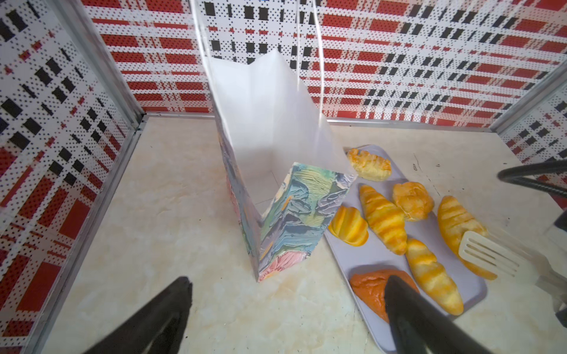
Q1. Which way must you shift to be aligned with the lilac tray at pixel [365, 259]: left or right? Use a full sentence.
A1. In the photo, the lilac tray at pixel [365, 259] is found to the right of the gripper.

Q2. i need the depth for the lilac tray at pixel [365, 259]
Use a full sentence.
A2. The lilac tray at pixel [365, 259] lies at roughly 15.8 inches from the camera.

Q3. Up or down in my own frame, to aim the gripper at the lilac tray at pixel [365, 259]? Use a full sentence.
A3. To aim directly at the lilac tray at pixel [365, 259], the end effector must shift, in its own frame, down.

